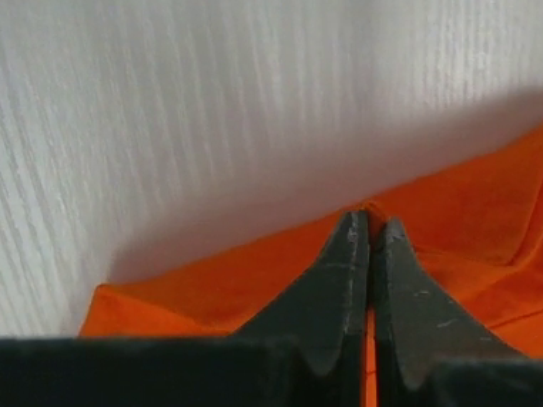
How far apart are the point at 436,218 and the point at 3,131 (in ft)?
0.449

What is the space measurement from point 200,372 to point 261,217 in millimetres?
172

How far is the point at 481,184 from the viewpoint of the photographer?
204 millimetres

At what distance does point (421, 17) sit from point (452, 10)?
1.0 cm

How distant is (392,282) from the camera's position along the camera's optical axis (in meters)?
0.099

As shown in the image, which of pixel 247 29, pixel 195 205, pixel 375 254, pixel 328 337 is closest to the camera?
pixel 328 337

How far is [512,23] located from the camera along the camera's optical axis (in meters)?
0.186

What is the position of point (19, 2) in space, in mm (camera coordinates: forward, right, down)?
(176, -68, -55)

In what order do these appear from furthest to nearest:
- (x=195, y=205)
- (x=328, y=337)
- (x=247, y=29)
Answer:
(x=195, y=205)
(x=247, y=29)
(x=328, y=337)

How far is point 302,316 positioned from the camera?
88 mm

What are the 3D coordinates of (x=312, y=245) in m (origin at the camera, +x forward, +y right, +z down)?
(0.207, 0.014, 0.014)

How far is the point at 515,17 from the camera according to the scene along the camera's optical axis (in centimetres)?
18.5

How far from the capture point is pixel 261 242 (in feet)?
0.688

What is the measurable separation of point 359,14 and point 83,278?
0.399 ft

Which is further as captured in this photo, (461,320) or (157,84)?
(157,84)

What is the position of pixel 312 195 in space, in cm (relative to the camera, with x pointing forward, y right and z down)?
(20.5, 1.4, -0.3)

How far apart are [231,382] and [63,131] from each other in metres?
0.170

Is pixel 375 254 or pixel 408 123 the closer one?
pixel 375 254

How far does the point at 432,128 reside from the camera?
19.9 centimetres

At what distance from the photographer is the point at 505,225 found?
0.671 feet

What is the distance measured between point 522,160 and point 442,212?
3.3 cm

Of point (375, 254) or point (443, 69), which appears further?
point (443, 69)

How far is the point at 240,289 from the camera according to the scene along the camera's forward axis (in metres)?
0.206
